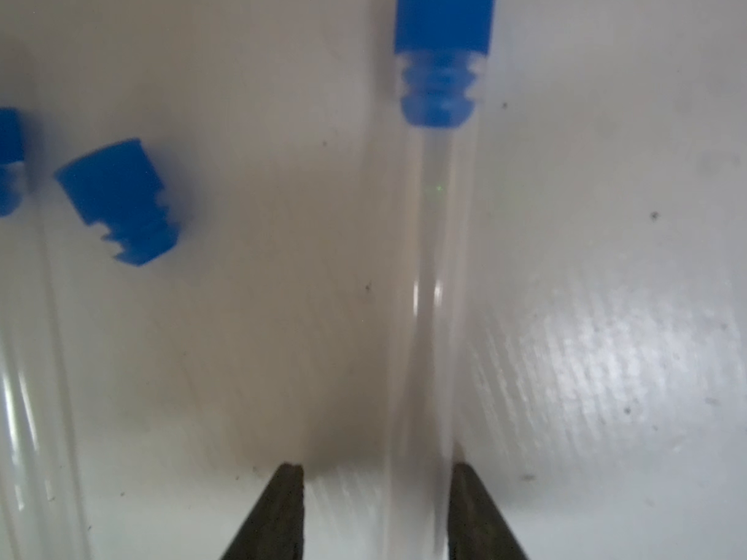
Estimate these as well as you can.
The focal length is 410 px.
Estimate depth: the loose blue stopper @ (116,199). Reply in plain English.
The z-distance from the camera to the loose blue stopper @ (116,199) is 7.7 cm.
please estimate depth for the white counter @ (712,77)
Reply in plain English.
The white counter @ (712,77) has a depth from the camera of 6.8 cm.
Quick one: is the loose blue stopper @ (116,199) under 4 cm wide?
yes
